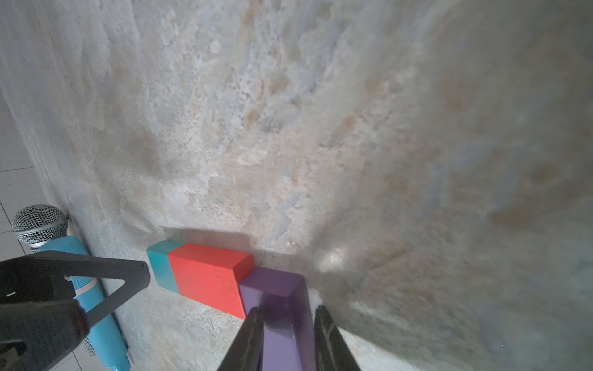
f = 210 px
1. How far is the purple block at 275,289 from the fingertips, broken down into sideways, up-down and forward-back (centimeters)?
left 1, up 1, forward 0
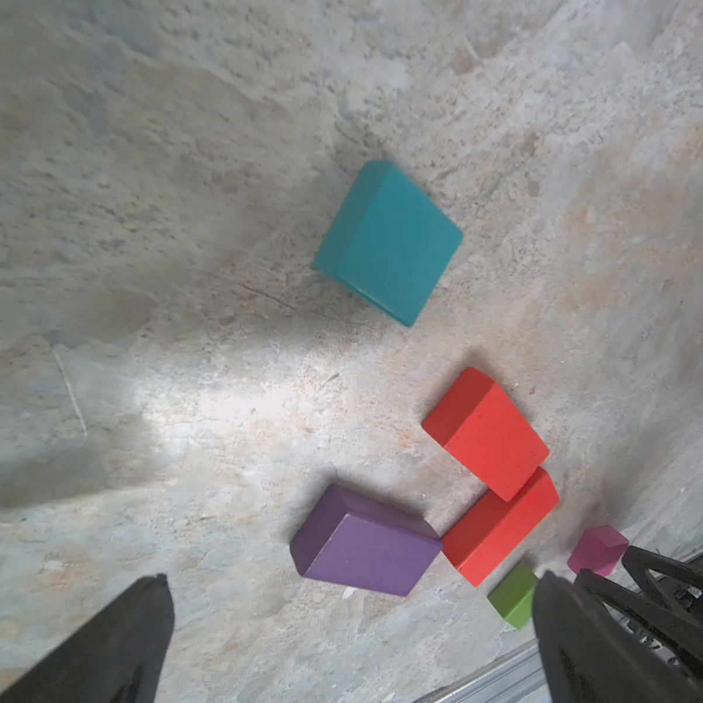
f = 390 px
2. How far is the teal block from the fingertips, broken down into sideways, up-down and forward-back (centimeters)?
right 1, up 7, forward 4
